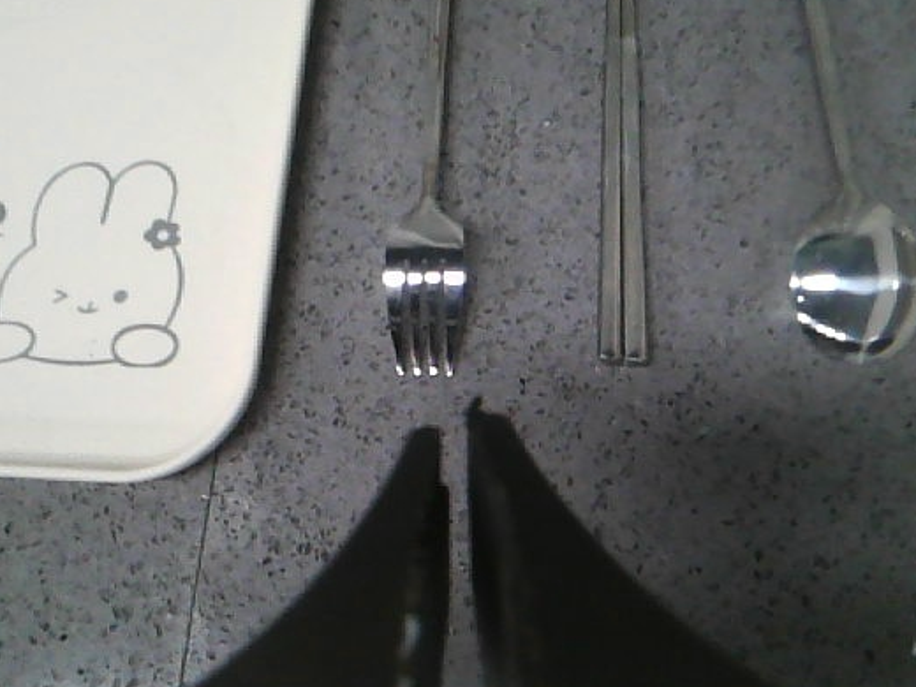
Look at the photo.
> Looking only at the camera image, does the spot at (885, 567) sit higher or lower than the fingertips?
lower
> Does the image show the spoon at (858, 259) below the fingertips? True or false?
false
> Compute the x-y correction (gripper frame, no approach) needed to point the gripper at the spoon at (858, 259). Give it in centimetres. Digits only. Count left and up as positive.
-11.8, -2.3
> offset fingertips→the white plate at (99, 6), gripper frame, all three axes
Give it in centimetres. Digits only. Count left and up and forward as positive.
+13.2, +4.2, +23.4
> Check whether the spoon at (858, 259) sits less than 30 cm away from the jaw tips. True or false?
true
